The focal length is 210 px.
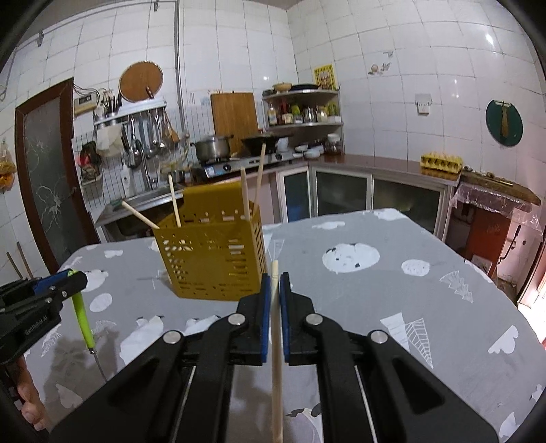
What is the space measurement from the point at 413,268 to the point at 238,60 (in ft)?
6.940

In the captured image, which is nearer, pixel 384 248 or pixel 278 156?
pixel 384 248

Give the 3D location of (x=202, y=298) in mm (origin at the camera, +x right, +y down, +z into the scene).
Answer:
(-115, 120, 310)

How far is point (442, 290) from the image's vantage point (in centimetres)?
24.1

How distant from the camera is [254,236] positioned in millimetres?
274

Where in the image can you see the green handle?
(84, 320)

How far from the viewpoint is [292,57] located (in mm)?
1839

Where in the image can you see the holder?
(213, 260)

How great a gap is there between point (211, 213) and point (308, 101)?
1.921 m

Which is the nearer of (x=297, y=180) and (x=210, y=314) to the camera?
(x=210, y=314)

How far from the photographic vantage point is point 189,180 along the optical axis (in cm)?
141.2

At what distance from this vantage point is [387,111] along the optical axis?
4.555 feet

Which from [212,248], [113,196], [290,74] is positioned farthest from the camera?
[290,74]

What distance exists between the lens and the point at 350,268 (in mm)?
341

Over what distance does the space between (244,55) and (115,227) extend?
1.863m

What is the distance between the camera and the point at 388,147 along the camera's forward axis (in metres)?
1.518

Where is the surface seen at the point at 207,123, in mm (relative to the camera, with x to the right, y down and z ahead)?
(-554, -847, 1569)

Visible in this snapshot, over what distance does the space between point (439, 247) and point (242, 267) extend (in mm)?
399

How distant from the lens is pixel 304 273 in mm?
349
